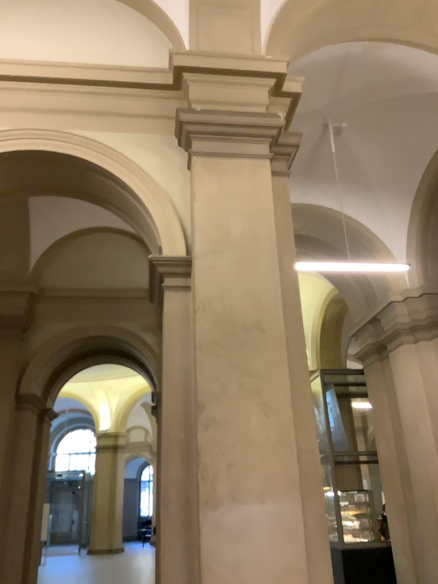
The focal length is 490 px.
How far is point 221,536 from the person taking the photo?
95.8 inches

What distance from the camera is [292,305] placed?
124 inches

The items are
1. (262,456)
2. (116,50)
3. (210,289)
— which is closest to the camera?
(262,456)

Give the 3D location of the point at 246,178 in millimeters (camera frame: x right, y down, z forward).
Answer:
(192, -733, 3332)

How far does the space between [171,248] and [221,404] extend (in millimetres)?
1089

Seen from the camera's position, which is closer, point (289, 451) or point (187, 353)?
point (289, 451)

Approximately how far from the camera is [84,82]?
3586 millimetres

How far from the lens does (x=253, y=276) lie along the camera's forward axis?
119 inches

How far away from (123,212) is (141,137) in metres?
0.57

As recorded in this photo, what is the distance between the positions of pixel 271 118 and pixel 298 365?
1.75 metres

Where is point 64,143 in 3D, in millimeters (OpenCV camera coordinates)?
(-1090, -1005, 3471)

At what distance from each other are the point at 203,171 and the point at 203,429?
167cm

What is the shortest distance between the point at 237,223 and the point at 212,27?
1.71m

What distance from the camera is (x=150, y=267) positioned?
3229mm

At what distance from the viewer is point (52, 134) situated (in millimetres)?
3514

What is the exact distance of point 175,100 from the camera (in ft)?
12.1

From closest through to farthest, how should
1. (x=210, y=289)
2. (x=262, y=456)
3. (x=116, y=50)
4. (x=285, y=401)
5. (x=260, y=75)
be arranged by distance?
1. (x=262, y=456)
2. (x=285, y=401)
3. (x=210, y=289)
4. (x=260, y=75)
5. (x=116, y=50)

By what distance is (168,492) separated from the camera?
2.77 metres

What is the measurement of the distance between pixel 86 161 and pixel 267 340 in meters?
1.80

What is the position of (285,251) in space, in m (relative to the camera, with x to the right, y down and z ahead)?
(0.44, -0.23, 3.22)

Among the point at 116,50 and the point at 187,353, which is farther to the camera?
the point at 116,50

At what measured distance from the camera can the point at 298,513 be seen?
253 centimetres
